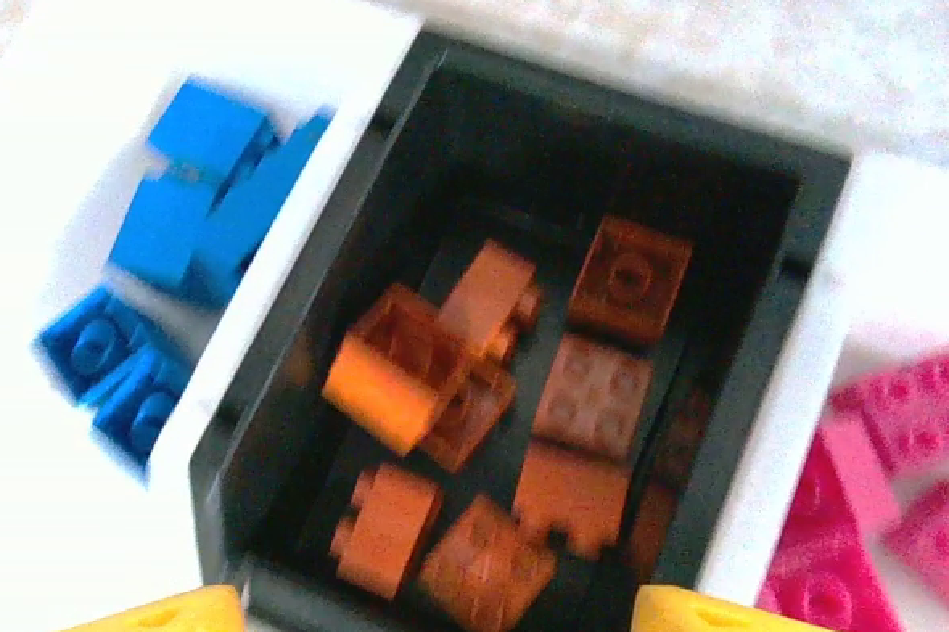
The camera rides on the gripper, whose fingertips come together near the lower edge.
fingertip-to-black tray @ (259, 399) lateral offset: 4 centimeters left
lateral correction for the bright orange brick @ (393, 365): left
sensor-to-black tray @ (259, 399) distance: 16 centimeters
